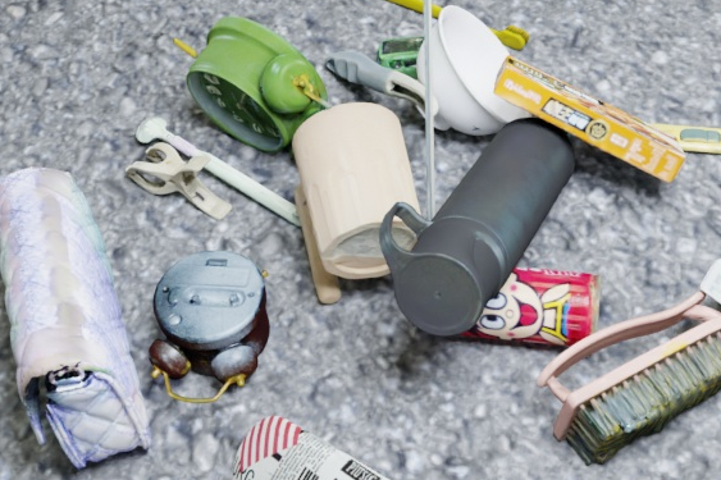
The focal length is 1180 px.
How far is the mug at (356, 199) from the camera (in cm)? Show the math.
Opposite edges: (337, 104), (376, 278)
True size across the view ≈ 13.3 cm
Size in pixels = sqrt((376 - 337)^2 + (278 - 104)^2) = 178 px
Distance from the camera = focal length * true size / size in pixels = 1180 * 13.3 / 178 = 88.2 cm
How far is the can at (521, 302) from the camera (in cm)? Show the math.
Opposite edges: (461, 334), (597, 277)
True size across the view ≈ 10.6 cm
Size in pixels = sqrt((597 - 461)^2 + (334 - 277)^2) = 147 px
Distance from the camera = focal length * true size / size in pixels = 1180 * 10.6 / 147 = 85.1 cm
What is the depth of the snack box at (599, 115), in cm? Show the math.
Opposite edges: (498, 74), (682, 166)
True size across the view ≈ 16.0 cm
Size in pixels = sqrt((682 - 498)^2 + (166 - 74)^2) = 206 px
Distance from the camera = focal length * true size / size in pixels = 1180 * 16.0 / 206 = 91.7 cm
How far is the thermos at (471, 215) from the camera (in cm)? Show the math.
Opposite edges: (542, 120), (402, 314)
True size across the view ≈ 16.9 cm
Size in pixels = sqrt((542 - 402)^2 + (314 - 120)^2) = 239 px
Distance from the camera = focal length * true size / size in pixels = 1180 * 16.9 / 239 = 83.4 cm
